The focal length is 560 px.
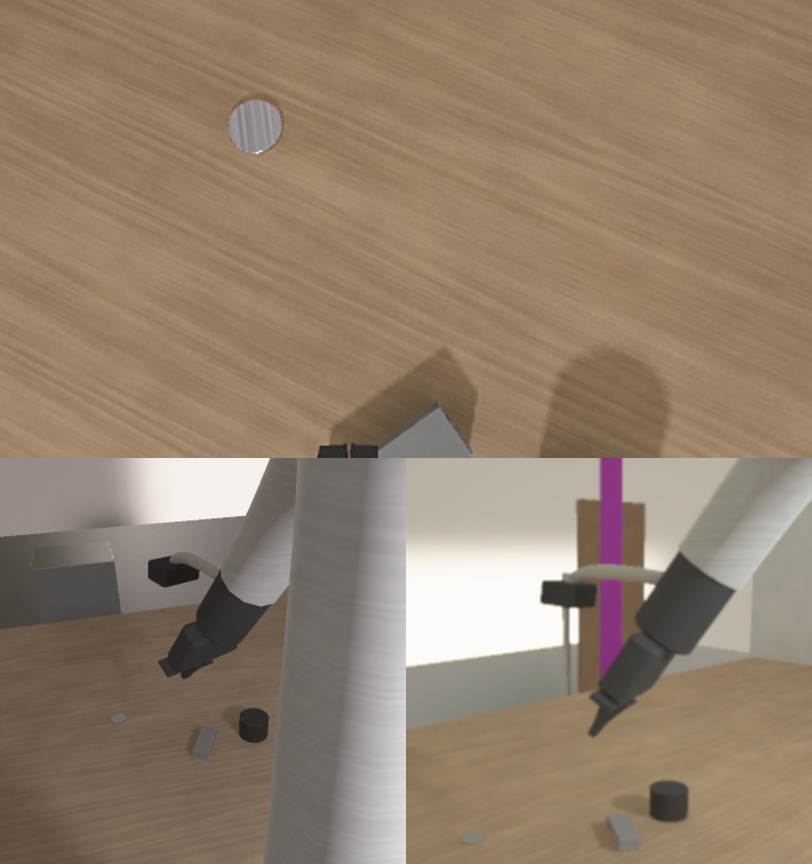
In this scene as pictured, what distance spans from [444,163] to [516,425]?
10.9 centimetres

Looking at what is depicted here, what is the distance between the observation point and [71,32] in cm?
24.4

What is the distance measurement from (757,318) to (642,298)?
45 mm

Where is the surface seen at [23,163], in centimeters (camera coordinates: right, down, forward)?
(-16.6, -2.8, 23.7)

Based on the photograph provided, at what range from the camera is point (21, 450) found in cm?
22.0

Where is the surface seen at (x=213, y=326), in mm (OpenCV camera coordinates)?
(-80, 40, 226)

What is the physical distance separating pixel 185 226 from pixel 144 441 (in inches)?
3.52

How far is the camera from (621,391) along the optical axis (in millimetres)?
221

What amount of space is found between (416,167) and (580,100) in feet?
0.24

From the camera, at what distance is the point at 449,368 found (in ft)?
0.73

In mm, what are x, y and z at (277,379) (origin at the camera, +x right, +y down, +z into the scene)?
(-52, 61, 223)

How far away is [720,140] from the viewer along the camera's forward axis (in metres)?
0.23

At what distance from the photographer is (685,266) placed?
0.745 ft

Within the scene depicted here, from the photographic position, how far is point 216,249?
23.0 centimetres

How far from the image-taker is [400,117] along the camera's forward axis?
0.778 feet

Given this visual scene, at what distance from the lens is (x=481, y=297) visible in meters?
0.23

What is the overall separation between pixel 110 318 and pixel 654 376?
0.729 feet
